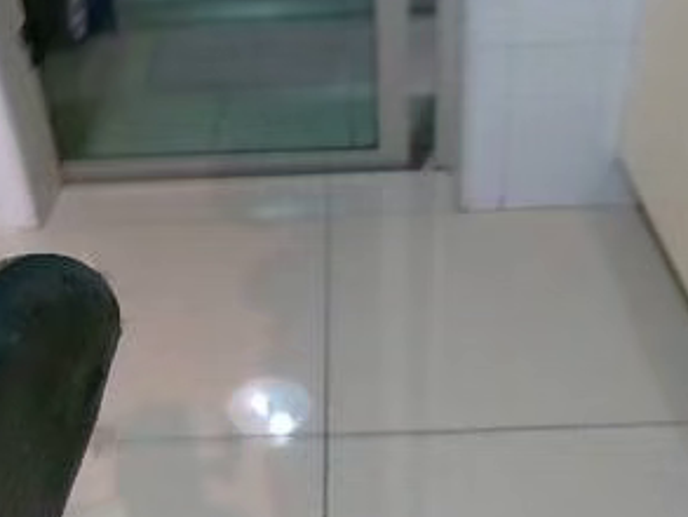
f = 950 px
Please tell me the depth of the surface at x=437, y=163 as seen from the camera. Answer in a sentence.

Seen from the camera, the surface at x=437, y=163 lies at a depth of 147.5 centimetres.

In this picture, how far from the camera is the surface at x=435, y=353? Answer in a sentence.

Seen from the camera, the surface at x=435, y=353 lies at a depth of 116.5 centimetres.

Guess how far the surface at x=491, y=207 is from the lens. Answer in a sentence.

From the viewpoint of this photo, the surface at x=491, y=207 is 138.5 centimetres away.

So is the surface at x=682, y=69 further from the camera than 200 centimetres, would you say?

nope

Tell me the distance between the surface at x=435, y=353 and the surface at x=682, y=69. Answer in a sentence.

From the surface at x=435, y=353 to the surface at x=682, y=69 it is 43.8 centimetres.

